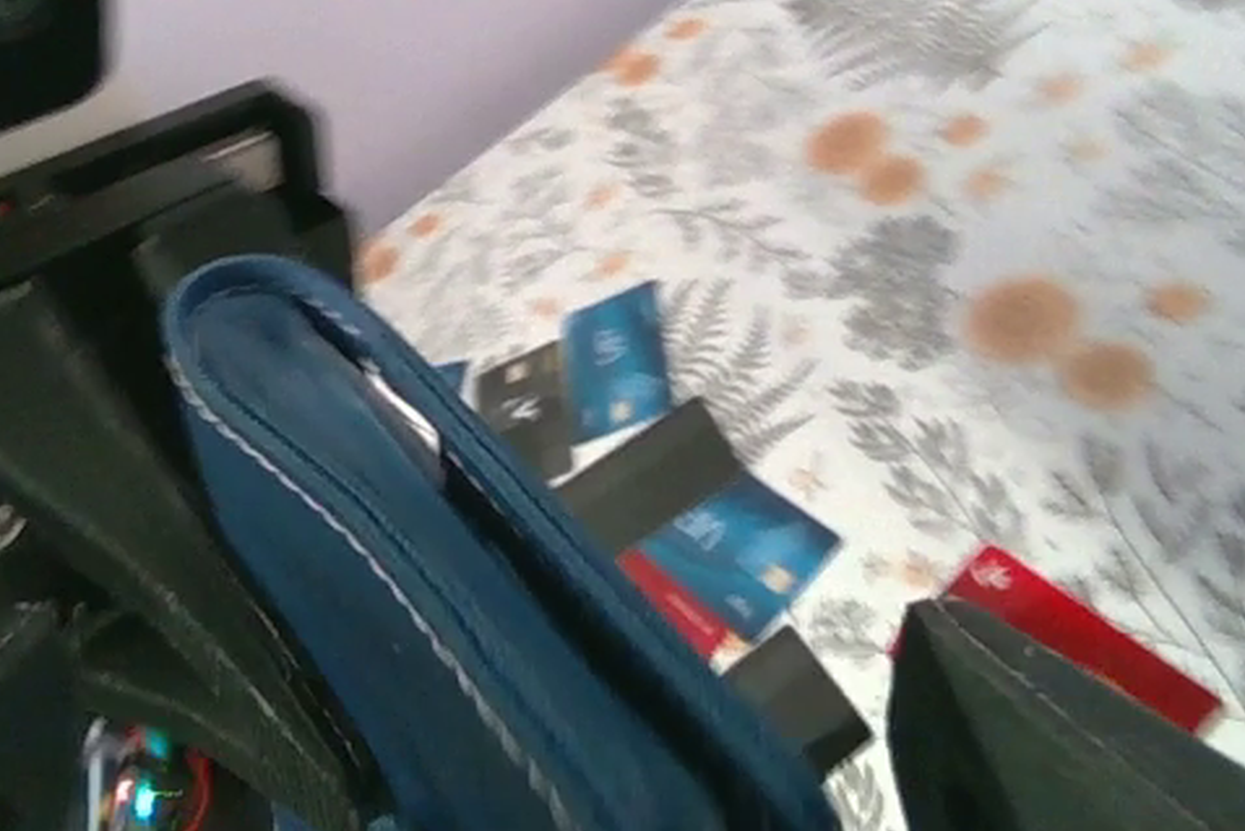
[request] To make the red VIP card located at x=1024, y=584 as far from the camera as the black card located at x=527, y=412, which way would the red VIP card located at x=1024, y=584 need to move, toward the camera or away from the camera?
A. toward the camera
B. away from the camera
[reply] B
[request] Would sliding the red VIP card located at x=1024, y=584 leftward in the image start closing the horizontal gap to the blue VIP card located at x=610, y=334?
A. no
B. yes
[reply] B
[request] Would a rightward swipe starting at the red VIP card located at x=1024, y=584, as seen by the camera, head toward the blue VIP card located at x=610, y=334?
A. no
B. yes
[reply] A
